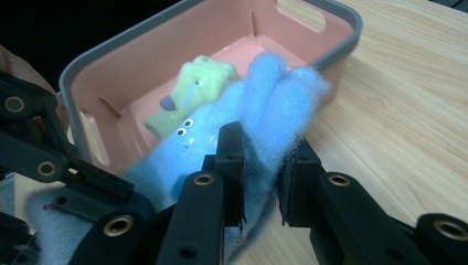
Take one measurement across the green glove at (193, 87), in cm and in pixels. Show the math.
Actual size: about 11.6 cm
Opposite edges: (150, 128), (220, 62)
Size in the image = sqrt((220 - 150)^2 + (128 - 62)^2) = 96 px
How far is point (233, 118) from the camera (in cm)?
11.0
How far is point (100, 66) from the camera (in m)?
0.28
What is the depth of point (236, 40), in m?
0.36
